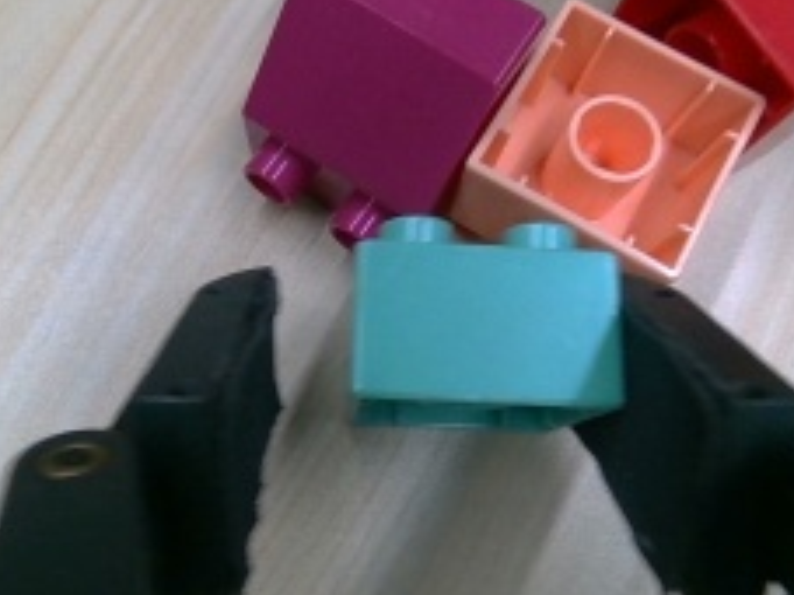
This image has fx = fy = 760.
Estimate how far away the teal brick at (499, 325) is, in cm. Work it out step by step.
True size ≈ 2.8 cm
Edges: (356, 321), (621, 329)
Size in pixels = sqrt((621 - 356)^2 + (329 - 321)^2) = 265 px
Depth = focal length * true size / size in pixels = 760 * 2.8 / 265 = 8.0 cm
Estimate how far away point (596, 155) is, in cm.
11.4
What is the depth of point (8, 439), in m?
0.12
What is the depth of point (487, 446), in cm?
11.8
